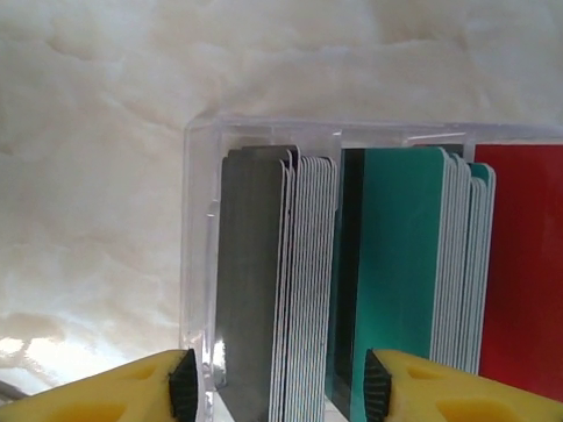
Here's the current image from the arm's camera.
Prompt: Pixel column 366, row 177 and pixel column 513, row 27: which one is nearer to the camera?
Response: pixel column 366, row 177

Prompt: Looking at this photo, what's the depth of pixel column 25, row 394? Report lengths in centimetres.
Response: 18.4 centimeters

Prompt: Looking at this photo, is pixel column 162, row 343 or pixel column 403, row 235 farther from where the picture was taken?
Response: pixel column 162, row 343

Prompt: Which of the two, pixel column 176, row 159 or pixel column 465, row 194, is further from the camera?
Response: pixel column 176, row 159

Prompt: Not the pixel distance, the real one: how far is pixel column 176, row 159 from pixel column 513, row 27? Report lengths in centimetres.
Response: 13.4 centimeters

